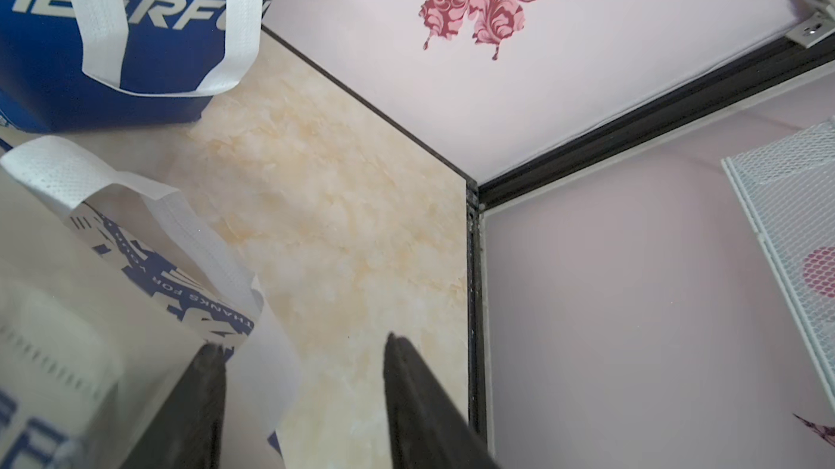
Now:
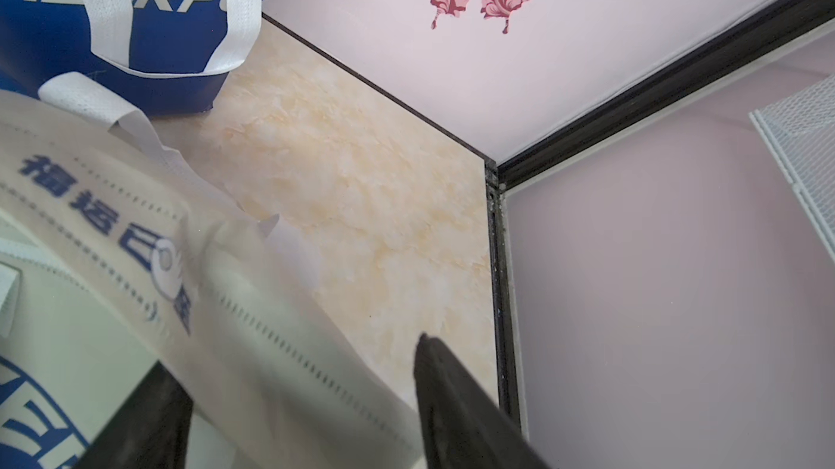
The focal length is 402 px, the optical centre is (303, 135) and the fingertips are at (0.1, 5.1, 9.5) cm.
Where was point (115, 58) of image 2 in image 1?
[106, 78]
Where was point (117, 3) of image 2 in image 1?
[112, 24]
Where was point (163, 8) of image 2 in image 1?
[159, 24]
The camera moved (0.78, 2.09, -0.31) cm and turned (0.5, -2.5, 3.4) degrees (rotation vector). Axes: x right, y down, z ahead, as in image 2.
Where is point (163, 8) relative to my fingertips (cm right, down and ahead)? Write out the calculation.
Same point in image 1: (159, 24)
Lens distortion: small
Corrected for the turn = (159, 24) rotated by (-0.5, 2.5, -3.4) degrees = (173, 37)
Parallax in y = 37 − 8 = 29 px
Pixels from centre = 37 − 135 = -98 px
Depth = (focal length × move down − pixels from centre × move ahead) ÷ parallax = (402 × 2.09 − (-98) × (-0.31)) ÷ 29 = (840.18 − 30.38) ÷ 29 = 809.8 ÷ 29 = 27.9 cm
Right of the camera ≈ -9.7 cm
Down from the camera ≈ -8.3 cm
From the fingertips = (right, down, depth) − fingertips = (-9.7, -8.3, 27.9) − (0.1, 5.1, 9.5) = (-9.8, -13.4, 18.4) cm
Between the fingers? no
